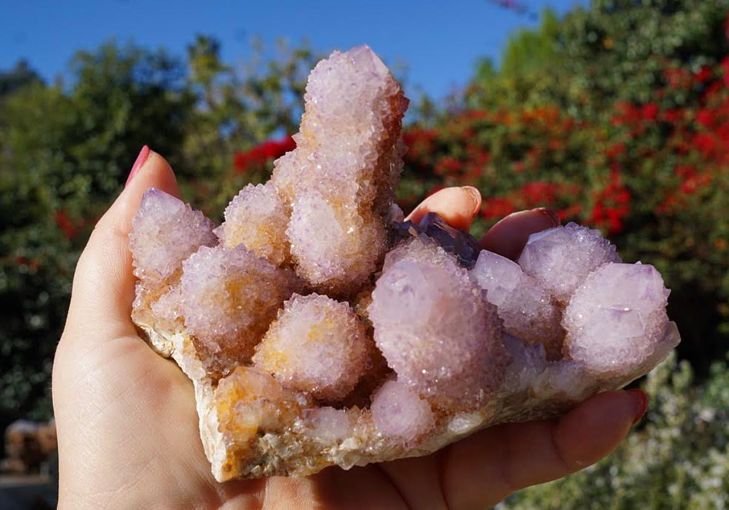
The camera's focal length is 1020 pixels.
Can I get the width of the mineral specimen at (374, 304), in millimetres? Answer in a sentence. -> The mineral specimen at (374, 304) measures 145 millimetres across.
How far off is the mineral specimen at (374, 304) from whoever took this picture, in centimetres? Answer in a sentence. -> From the lens, the mineral specimen at (374, 304) is about 25.3 centimetres away.
